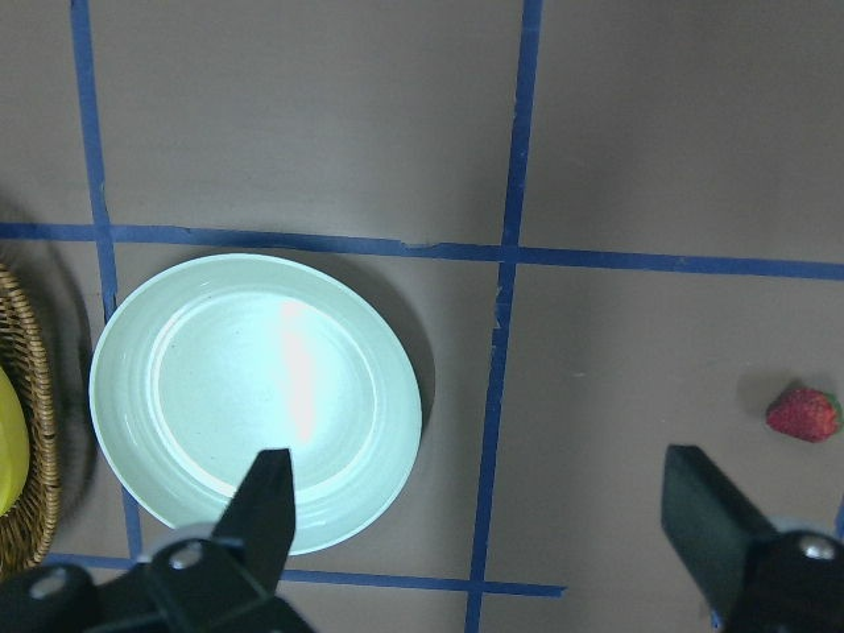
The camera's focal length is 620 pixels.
**Question:** If the gripper were moved 100mm forward, would its fingertips pass beyond the red strawberry @ (x=805, y=414)? Reply YES or NO.
**Answer:** NO

**Question:** Name the horizontal side of the gripper, as seen in the picture, where the plate @ (x=239, y=355) is.
**Answer:** left

**Question:** Is the plate @ (x=239, y=355) to the left or right of the red strawberry @ (x=805, y=414) in the image?
**Answer:** left

